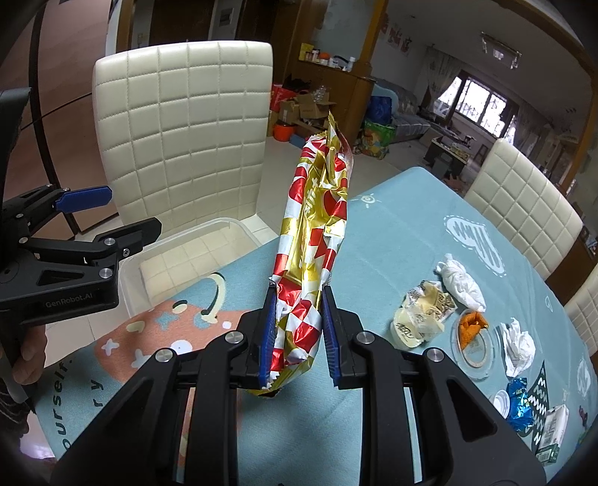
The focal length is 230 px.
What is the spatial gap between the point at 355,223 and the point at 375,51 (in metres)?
3.928

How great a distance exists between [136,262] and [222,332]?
31.9 cm

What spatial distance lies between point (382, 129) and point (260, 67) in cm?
221.6

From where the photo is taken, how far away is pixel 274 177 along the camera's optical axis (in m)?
1.713

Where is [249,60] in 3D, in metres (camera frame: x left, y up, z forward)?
(0.105, 0.383, 0.372)

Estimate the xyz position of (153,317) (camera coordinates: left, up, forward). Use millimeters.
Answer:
(121, -65, 156)

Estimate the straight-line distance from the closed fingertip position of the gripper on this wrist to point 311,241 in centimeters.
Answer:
3.6

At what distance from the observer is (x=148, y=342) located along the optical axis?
14.0 centimetres

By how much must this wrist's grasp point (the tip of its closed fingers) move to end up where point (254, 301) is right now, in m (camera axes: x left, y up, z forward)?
(0.038, -0.016, 0.059)

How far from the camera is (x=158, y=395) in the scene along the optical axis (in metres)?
0.046

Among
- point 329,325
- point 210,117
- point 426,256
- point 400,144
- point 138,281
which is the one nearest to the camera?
point 329,325

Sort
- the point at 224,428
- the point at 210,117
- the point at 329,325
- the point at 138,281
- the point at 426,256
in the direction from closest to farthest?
the point at 224,428 < the point at 329,325 < the point at 426,256 < the point at 138,281 < the point at 210,117

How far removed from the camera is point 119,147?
1.005 ft

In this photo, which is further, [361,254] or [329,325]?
[361,254]

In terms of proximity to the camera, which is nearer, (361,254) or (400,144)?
(361,254)

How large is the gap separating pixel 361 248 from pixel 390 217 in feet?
0.310

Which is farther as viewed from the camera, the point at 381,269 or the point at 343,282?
the point at 381,269

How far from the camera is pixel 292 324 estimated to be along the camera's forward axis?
10.2 centimetres

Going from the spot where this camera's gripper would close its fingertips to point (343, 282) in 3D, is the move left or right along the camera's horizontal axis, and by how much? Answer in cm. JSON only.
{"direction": "right", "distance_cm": 4.3}

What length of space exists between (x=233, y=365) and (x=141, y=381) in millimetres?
33

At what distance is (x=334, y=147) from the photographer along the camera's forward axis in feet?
0.555

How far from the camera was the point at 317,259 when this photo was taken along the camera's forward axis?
0.127 meters

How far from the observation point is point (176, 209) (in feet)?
1.648

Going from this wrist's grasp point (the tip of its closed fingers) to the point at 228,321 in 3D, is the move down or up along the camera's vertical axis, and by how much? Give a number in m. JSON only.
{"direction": "down", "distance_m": 0.029}

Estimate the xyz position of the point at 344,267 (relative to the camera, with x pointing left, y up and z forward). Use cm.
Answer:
(-4.7, -2.8, 23.5)

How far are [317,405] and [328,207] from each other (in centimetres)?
14.3

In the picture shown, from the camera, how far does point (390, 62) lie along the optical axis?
2.979 metres
